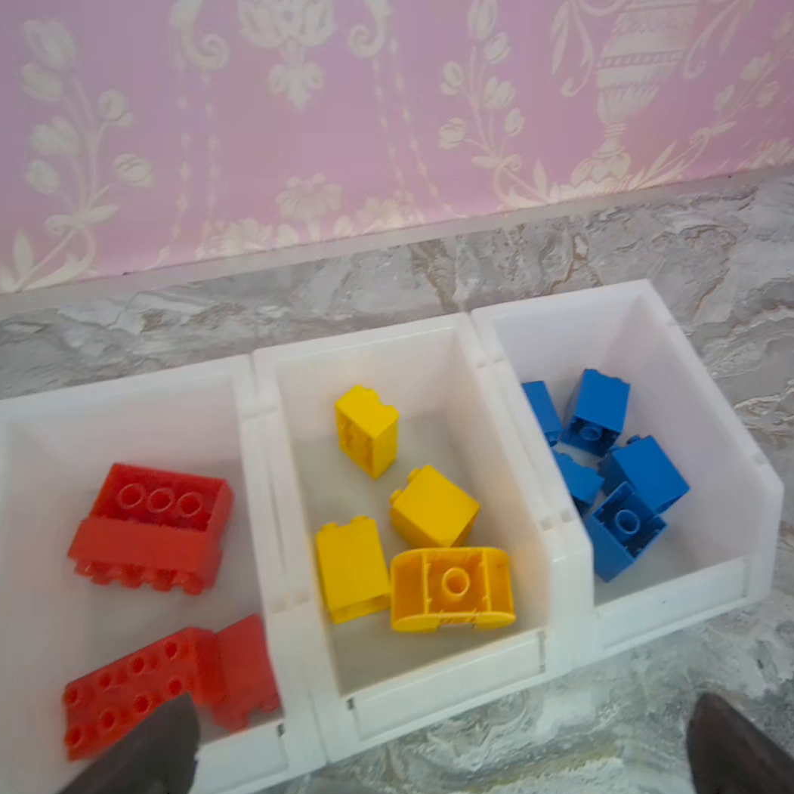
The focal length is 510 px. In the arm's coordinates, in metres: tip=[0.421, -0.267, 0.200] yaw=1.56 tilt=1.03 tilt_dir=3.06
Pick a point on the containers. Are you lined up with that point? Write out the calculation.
Containers: at (358, 344)
Going straight down, the gripper lands at: (397, 759)
Offset right in the image ≈ -0.031 m
Offset up in the image ≈ 0.176 m
Image right, in the arm's axes = (cos(yaw), sin(yaw)) = (cos(1.56), sin(1.56)) = (0.011, 1.000)
Image up, in the arm's axes = (-sin(yaw), cos(yaw)) = (-1.000, 0.011)
Move = offset right × image right + offset up × image up = -0.031 × (0.011, 1.000) + 0.176 × (-1.000, 0.011) = (-0.176, -0.029) m
Goal = tip + move = (0.421, -0.267) + (-0.176, -0.029) = (0.245, -0.296) m
Distance to move = √((-0.176)² + (-0.029)²) = 0.178 m
Lined up (within 0.02 m)? 0.178 ≥ 0.02, so no
